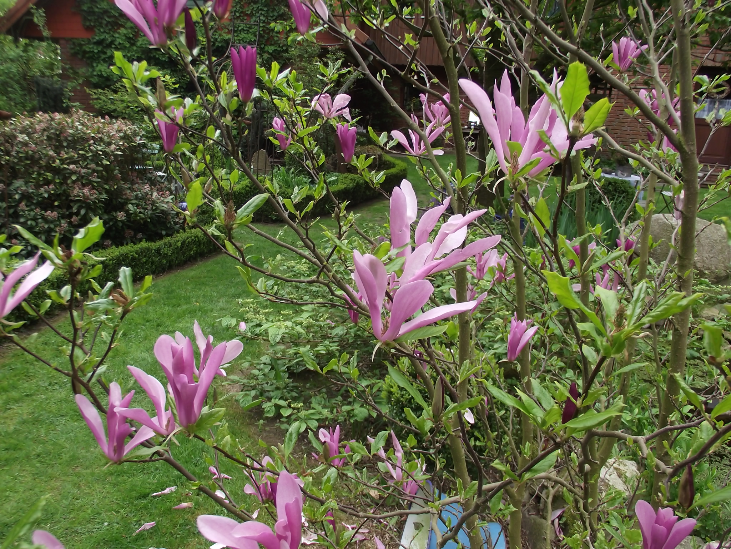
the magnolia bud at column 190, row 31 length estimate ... 0.059m
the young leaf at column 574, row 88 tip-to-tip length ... 0.050m
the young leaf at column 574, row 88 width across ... 0.024m
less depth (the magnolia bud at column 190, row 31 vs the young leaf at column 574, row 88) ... The young leaf
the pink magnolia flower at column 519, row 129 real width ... 0.128m
